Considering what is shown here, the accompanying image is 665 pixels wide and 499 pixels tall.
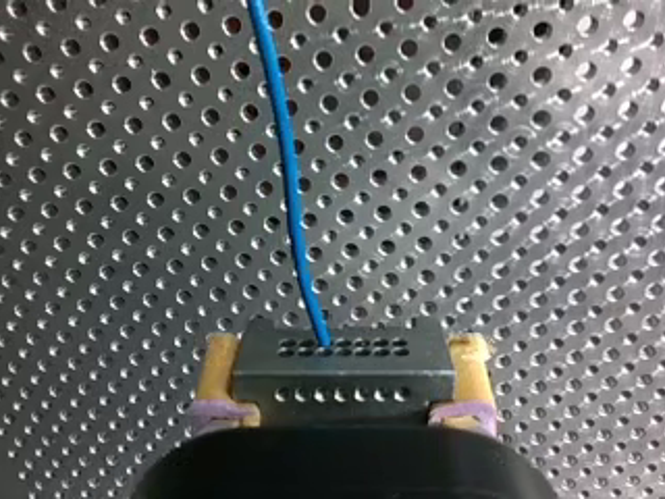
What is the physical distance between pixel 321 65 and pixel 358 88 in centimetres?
2.1

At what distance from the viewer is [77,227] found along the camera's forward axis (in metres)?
0.349

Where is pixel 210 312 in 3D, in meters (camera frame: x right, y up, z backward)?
(-0.071, -0.037, -0.366)

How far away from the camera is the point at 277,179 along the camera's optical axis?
1.071 feet

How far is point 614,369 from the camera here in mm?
361

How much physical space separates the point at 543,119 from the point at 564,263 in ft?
0.258

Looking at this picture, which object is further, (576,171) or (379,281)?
(379,281)

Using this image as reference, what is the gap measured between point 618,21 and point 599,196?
8.3cm

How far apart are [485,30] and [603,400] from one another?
0.744ft

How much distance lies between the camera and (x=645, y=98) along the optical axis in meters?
0.295

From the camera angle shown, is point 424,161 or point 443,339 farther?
point 424,161

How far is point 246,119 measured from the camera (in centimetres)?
31.5

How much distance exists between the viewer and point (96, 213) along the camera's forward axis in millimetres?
342

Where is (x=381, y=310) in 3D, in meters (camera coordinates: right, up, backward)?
(0.028, -0.035, -0.356)

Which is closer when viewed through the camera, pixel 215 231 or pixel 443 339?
pixel 443 339

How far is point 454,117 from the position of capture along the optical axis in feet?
1.002

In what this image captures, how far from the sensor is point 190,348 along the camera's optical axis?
37.8cm
